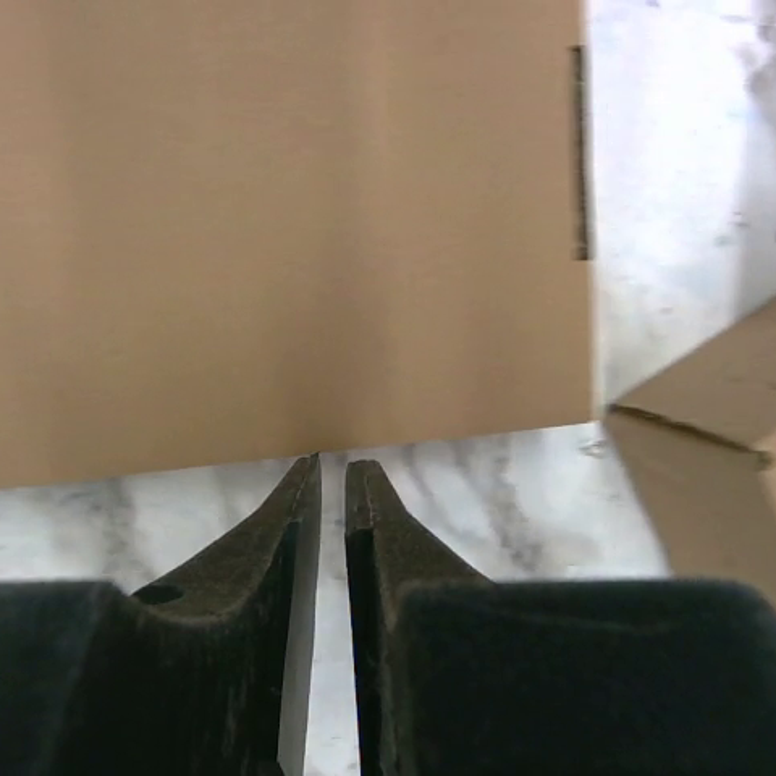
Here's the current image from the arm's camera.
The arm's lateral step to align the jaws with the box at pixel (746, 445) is 9 centimetres to the right.
